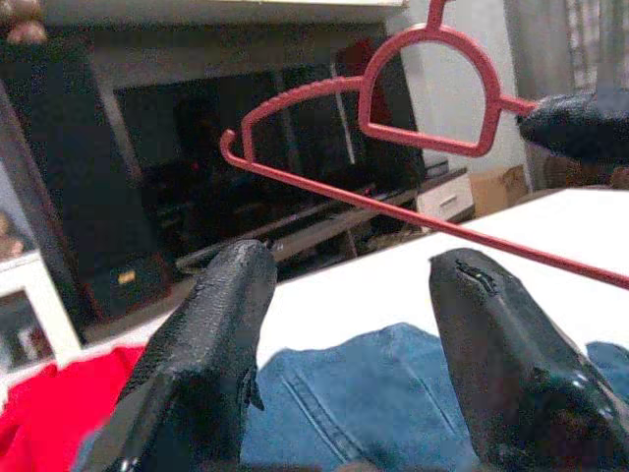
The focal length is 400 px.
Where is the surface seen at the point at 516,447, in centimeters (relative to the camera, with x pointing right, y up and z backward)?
(3.2, -3.4, -6.5)

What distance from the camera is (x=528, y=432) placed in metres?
0.063

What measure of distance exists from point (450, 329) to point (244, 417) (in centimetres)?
4.8

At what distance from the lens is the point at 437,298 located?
0.098m

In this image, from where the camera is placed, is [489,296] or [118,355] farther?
[118,355]

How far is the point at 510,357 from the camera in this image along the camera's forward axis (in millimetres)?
64

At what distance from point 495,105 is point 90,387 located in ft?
1.640

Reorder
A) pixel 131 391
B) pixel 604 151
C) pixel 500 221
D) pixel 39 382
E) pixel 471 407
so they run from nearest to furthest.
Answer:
pixel 131 391 → pixel 471 407 → pixel 604 151 → pixel 39 382 → pixel 500 221

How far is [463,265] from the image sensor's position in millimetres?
84

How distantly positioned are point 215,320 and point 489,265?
0.054 metres

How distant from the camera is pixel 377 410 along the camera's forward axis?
0.289 m

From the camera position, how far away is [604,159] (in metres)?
0.175

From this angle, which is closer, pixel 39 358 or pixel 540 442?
pixel 540 442

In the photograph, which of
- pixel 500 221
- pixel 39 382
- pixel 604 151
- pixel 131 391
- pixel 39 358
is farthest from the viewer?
pixel 39 358

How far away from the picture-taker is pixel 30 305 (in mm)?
1102

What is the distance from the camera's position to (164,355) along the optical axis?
0.202 ft

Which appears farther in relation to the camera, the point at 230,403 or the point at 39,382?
the point at 39,382

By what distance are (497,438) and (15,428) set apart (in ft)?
1.665

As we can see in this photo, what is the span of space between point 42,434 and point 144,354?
0.429 m

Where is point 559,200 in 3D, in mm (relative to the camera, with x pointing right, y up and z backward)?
(505, 80, -831)

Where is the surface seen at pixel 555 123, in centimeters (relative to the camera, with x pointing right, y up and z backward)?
(10.8, 5.2, -18.0)

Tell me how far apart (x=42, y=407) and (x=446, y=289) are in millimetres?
488

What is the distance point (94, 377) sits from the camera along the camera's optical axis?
0.480 m
